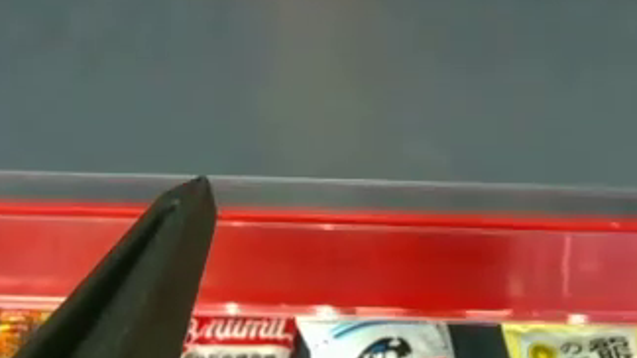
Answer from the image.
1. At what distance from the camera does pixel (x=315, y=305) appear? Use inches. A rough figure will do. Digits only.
8
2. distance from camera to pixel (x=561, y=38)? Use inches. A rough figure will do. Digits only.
8
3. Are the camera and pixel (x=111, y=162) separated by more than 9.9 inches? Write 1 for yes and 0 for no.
0
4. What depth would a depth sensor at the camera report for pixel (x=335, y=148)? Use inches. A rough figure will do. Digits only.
7
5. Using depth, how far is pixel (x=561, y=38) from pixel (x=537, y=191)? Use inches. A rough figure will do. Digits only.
3
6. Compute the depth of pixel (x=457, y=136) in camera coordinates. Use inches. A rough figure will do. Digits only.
7
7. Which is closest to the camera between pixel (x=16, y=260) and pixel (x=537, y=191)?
pixel (x=537, y=191)
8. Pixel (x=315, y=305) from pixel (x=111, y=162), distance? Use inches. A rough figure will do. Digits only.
3
